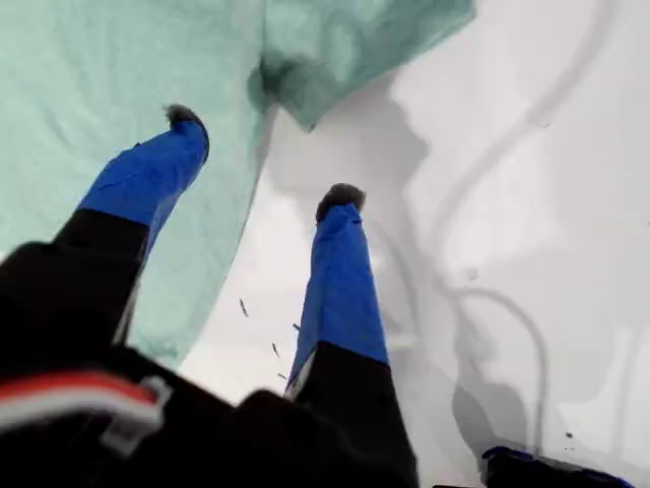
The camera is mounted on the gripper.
<question>Measure how far the point at (415, 385) and the point at (182, 244) are from each other. I need it in cm. Format: JSON</question>
<answer>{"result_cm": 18.7}</answer>
<question>Is the point at (493, 82) further away from the camera than the point at (254, 315)? Format: JSON</question>
<answer>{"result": false}</answer>
<question>Let me know the depth of the point at (497, 200). I need it in cm. Format: JSON</question>
<answer>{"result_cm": 26.4}</answer>
<question>How far back from the lens is the point at (455, 419) in cm? Format: JSON</question>
<answer>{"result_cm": 31.1}</answer>
<question>Guess how far the point at (415, 385) is from the lens. I need it in cm. Format: JSON</question>
<answer>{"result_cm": 31.6}</answer>
<question>How far into the scene is the point at (182, 244), counting from the camera in cm? Format: JSON</question>
<answer>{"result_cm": 35.6}</answer>
